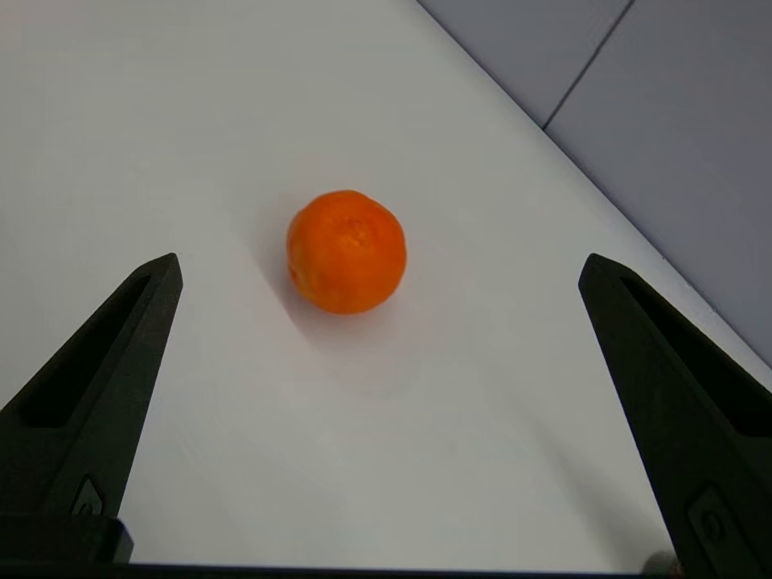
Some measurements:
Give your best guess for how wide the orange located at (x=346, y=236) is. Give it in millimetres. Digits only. 74
